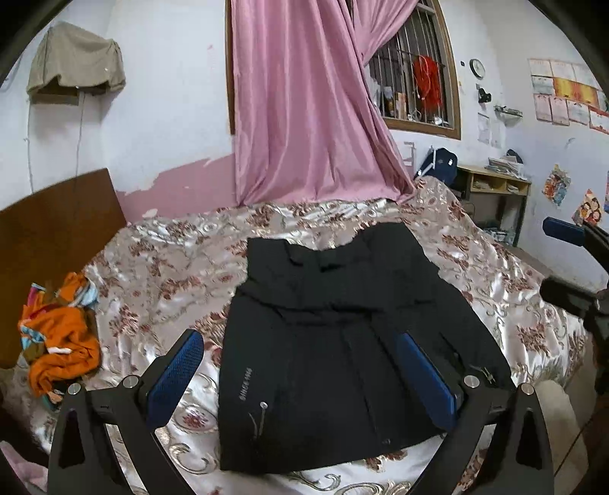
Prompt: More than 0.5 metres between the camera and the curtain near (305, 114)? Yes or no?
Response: yes

